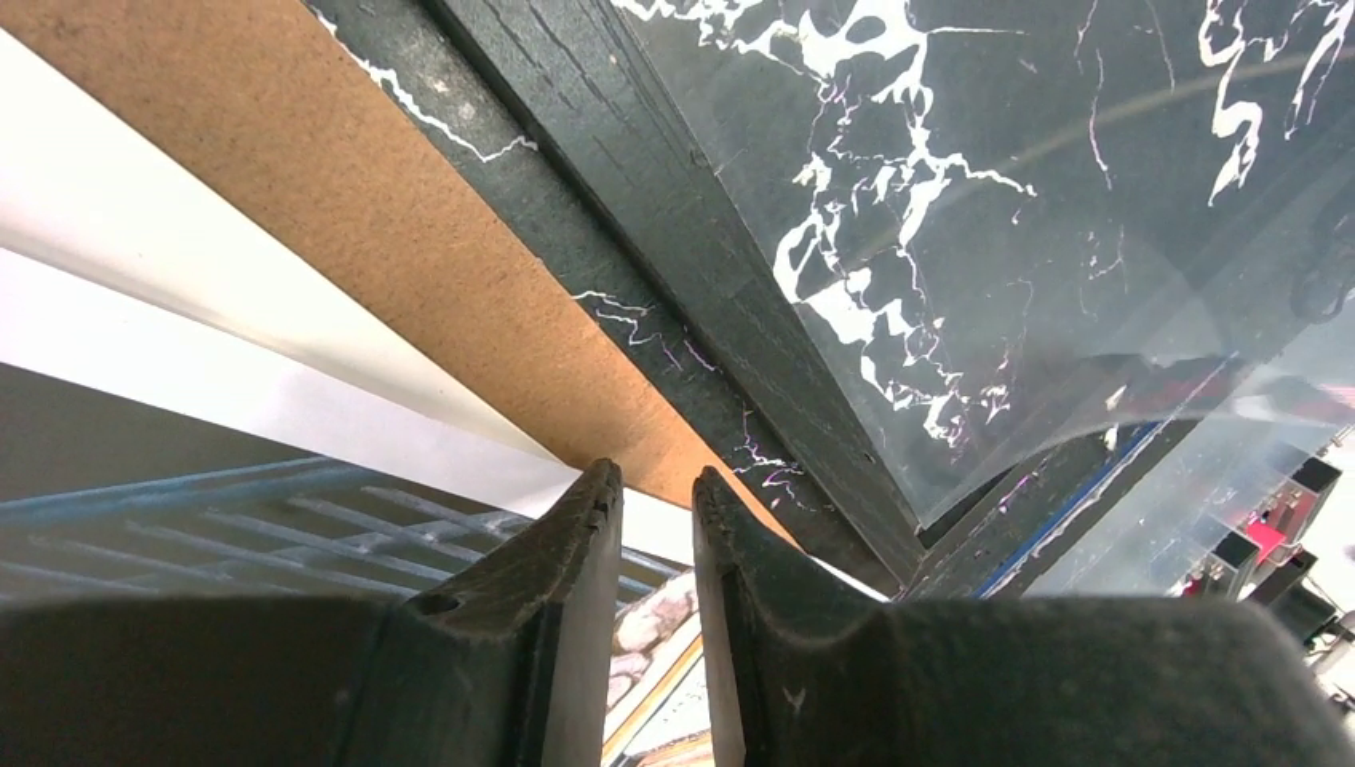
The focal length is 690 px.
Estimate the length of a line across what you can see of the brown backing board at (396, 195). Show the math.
Actual span ≈ 2.6 cm
Opposite edges: (333, 279), (433, 148)
Span in pixels = sqrt((433 - 333)^2 + (279 - 148)^2) = 165 px
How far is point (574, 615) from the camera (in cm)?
8.0
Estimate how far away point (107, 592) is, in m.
0.115
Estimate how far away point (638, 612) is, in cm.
20.1
